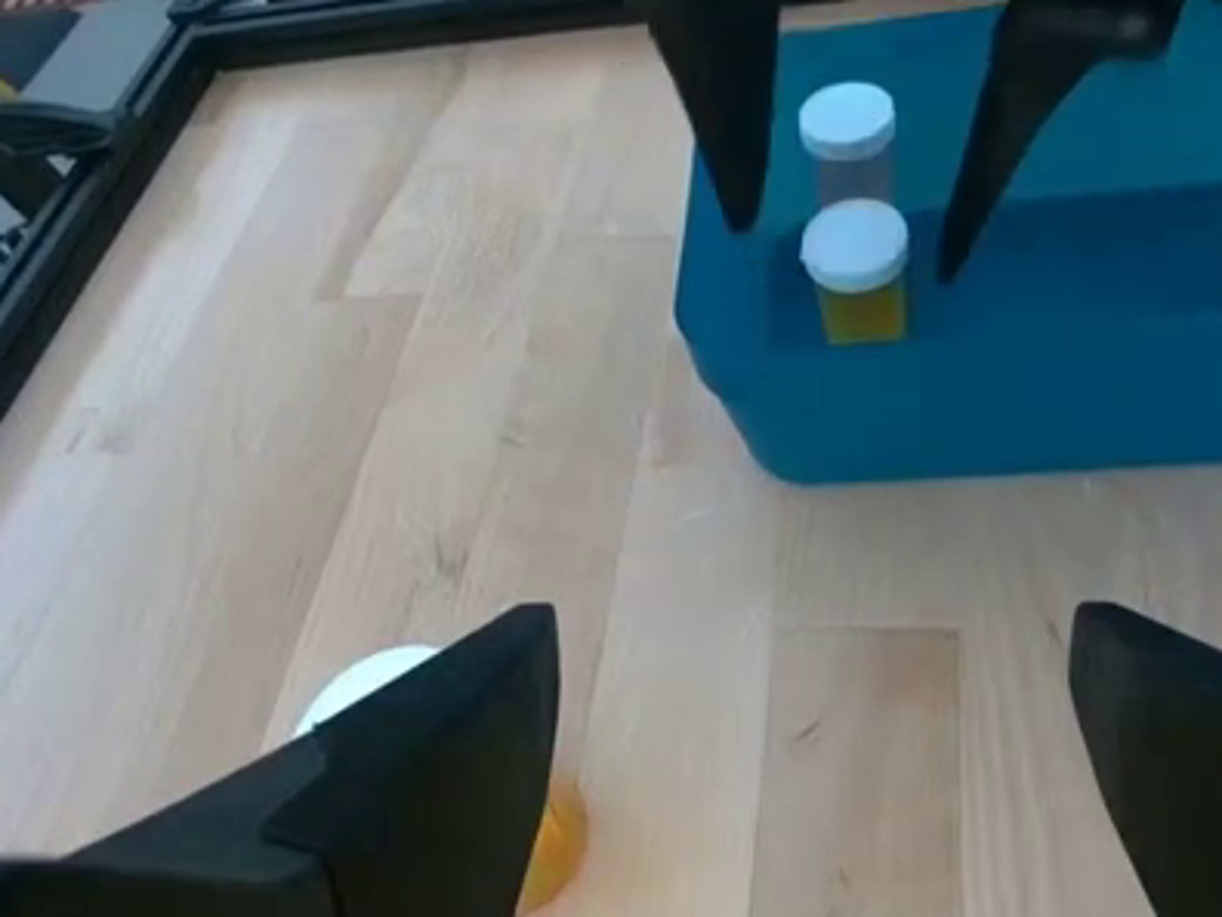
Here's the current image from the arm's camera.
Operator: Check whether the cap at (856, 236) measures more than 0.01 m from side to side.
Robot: Yep.
